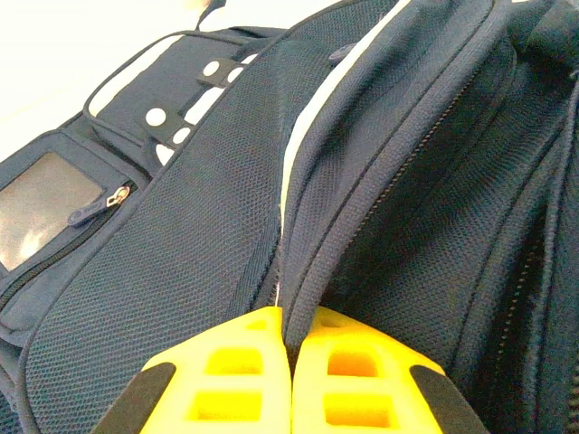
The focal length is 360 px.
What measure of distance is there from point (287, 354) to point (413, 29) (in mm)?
83

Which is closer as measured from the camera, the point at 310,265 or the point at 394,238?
the point at 310,265

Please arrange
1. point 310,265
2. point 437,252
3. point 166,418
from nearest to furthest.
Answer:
point 166,418, point 310,265, point 437,252

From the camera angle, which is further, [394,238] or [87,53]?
[87,53]

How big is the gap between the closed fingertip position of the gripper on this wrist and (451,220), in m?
0.052

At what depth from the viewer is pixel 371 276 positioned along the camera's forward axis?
0.310 ft

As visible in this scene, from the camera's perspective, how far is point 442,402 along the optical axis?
5.4 cm

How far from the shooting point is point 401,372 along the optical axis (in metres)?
0.061

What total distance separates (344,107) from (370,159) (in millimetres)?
18

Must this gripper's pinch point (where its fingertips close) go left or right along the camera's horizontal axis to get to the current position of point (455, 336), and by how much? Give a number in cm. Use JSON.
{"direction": "right", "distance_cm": 3.8}

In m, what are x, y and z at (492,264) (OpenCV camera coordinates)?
(0.050, 0.012, 0.086)

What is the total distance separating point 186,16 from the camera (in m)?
0.427

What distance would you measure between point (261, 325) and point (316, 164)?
0.039 meters

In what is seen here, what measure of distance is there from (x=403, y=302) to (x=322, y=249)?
32 millimetres

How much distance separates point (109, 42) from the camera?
0.386m

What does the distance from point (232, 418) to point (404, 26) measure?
94 mm

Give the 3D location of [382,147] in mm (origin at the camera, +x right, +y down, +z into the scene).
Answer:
(19, -14, 72)

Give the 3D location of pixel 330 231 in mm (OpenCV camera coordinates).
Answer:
(9, 3, 71)

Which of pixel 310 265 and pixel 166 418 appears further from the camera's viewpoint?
pixel 310 265

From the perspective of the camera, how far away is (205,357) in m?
0.067

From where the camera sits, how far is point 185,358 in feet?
0.214

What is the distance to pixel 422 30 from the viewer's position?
8.9 cm

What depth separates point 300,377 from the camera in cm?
6.0

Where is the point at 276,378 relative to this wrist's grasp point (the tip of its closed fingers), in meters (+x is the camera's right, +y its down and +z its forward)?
(-0.003, -0.002, -0.036)

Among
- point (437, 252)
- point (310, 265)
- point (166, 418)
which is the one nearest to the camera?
point (166, 418)

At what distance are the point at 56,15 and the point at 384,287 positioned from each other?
15.60 inches

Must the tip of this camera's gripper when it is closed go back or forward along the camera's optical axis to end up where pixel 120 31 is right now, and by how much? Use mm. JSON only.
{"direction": "forward", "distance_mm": 289}
